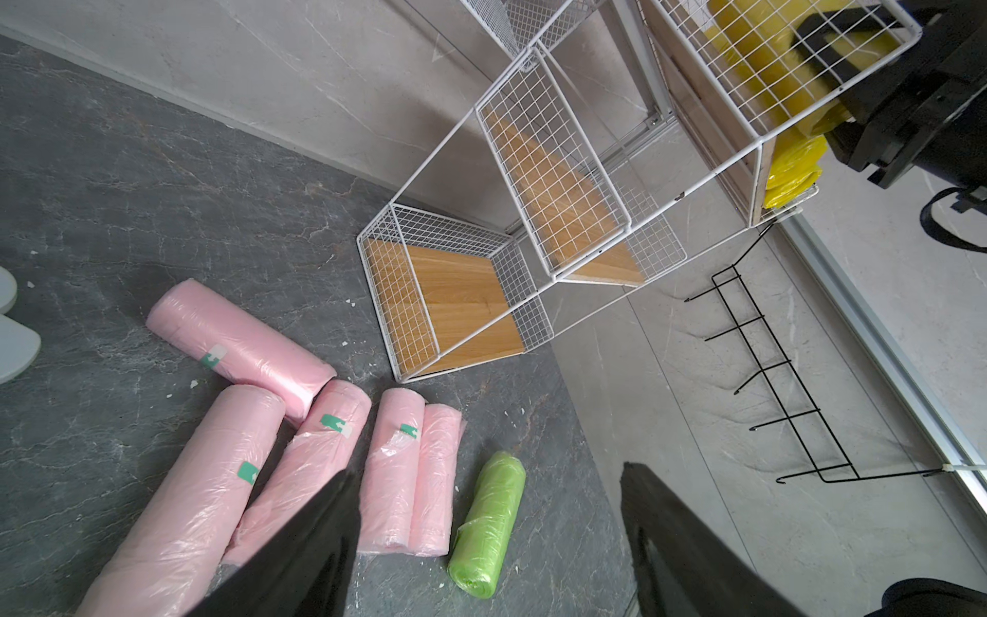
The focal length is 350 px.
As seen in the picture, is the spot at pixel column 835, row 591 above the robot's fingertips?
No.
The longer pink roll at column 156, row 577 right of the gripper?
no
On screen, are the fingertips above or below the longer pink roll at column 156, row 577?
The fingertips appear above the longer pink roll at column 156, row 577 in the frame.
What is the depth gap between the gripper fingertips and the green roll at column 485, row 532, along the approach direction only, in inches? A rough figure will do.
6 inches or so.
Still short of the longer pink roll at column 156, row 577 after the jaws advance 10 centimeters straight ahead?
no
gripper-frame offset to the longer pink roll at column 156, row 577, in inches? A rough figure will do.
It's 7 inches left, 5 inches down and 2 inches forward.
